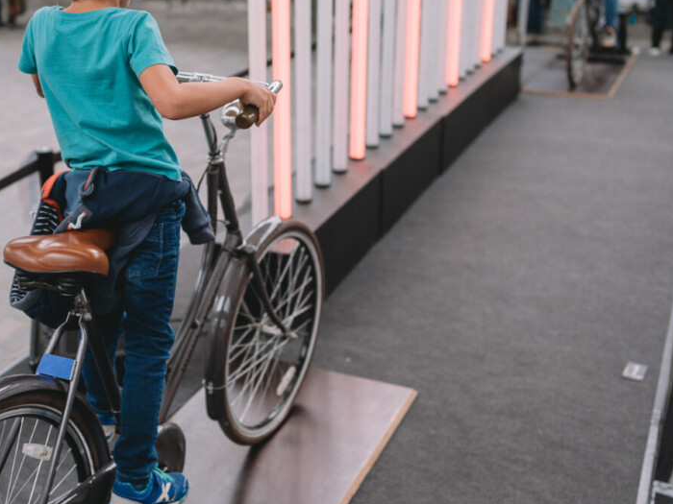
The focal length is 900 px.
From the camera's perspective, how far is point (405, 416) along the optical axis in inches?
120

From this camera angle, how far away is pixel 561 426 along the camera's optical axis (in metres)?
3.01

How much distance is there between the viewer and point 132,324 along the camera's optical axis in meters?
2.01

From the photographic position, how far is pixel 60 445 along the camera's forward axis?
5.82 feet

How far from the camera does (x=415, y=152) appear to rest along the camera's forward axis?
15.6 ft

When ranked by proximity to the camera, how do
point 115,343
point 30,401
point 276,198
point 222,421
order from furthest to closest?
point 276,198 > point 222,421 > point 115,343 > point 30,401

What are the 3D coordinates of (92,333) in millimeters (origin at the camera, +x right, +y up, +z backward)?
(-526, -176, -1912)

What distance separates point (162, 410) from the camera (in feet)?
7.55

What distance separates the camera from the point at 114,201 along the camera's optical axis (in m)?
1.88

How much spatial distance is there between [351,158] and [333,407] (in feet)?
5.41

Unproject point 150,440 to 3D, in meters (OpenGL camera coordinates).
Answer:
(-0.43, -0.44, -2.06)

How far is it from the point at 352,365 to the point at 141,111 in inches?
67.1

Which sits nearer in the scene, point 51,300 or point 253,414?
point 51,300

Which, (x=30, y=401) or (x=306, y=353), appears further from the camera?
(x=306, y=353)

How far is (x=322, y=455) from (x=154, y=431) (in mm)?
855

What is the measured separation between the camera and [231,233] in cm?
251

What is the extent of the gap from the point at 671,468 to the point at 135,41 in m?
2.59

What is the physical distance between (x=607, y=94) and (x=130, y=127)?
5.86 meters

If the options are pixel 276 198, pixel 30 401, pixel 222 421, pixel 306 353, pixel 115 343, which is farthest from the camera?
pixel 276 198

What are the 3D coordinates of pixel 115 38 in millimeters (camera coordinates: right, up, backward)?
(-443, 429, -1775)

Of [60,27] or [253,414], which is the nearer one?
[60,27]

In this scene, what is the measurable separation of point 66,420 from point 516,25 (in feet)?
33.8

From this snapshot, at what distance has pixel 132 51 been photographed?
178 centimetres
